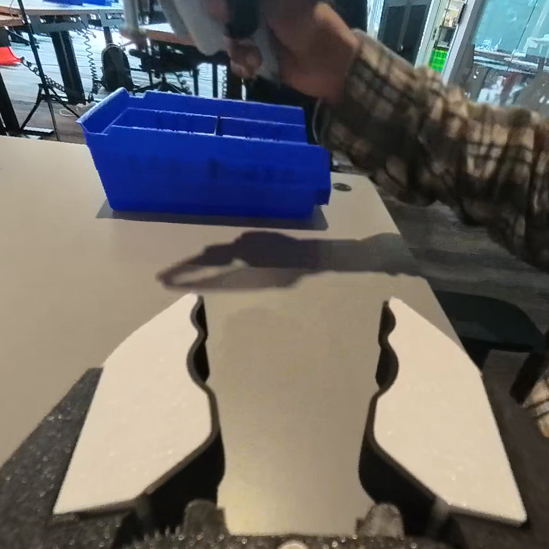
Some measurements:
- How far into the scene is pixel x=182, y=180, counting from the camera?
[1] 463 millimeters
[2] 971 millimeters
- [1]
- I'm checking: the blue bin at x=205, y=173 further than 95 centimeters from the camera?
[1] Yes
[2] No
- [2]
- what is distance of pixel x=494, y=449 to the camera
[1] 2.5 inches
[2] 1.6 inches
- [1]
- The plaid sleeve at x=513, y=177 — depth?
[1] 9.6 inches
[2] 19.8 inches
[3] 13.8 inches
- [3]
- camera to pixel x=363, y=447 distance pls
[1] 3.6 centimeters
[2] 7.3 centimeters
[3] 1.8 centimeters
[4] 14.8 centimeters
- [2]
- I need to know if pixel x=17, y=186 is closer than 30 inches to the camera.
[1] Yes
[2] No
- [1]
